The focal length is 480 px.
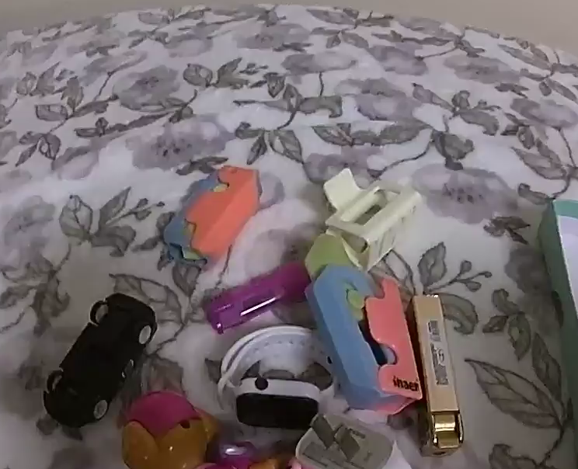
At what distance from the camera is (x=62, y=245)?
302 millimetres

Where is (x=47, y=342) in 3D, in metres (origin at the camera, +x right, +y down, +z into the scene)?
(-0.144, 0.059, 0.253)

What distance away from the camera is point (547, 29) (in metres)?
0.48

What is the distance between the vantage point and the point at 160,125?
1.211 ft

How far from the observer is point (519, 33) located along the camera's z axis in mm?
491

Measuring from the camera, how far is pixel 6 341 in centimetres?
25.5

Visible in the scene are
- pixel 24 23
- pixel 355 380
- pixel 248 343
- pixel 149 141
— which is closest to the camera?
pixel 355 380

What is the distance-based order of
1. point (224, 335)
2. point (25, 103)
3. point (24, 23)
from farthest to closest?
point (24, 23) → point (25, 103) → point (224, 335)

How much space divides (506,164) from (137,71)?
0.35 m

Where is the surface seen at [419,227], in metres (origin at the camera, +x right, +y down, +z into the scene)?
(0.082, -0.007, 0.298)

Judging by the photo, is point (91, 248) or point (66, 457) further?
point (91, 248)

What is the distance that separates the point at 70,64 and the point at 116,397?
0.41 meters

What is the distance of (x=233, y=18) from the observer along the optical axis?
0.52m

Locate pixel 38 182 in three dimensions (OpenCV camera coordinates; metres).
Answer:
(-0.198, -0.050, 0.345)

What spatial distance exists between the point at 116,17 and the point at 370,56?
0.35 m

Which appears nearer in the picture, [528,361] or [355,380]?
[355,380]

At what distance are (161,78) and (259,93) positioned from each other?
0.11 m

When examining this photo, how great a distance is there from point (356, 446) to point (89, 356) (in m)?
0.14

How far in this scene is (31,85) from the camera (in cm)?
46.8

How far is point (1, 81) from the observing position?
0.49 meters

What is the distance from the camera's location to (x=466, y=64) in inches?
17.15

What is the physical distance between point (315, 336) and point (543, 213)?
0.635 ft

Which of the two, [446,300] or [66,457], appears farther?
[446,300]
